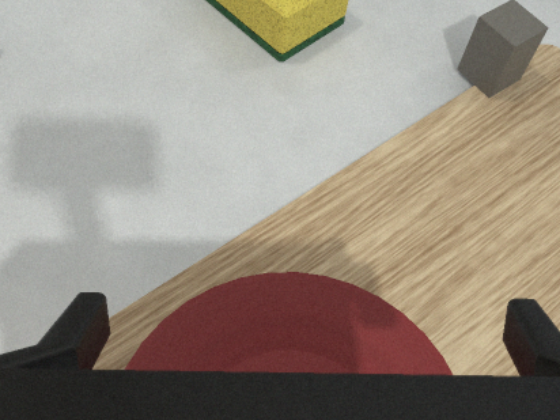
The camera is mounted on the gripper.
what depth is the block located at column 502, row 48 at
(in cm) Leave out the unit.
36.4
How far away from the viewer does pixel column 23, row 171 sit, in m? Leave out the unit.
0.343
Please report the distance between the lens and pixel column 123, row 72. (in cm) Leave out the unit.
38.4
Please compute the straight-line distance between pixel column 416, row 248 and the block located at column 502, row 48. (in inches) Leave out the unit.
4.9
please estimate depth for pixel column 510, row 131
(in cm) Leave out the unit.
37.9
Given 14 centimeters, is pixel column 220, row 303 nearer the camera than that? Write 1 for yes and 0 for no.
0
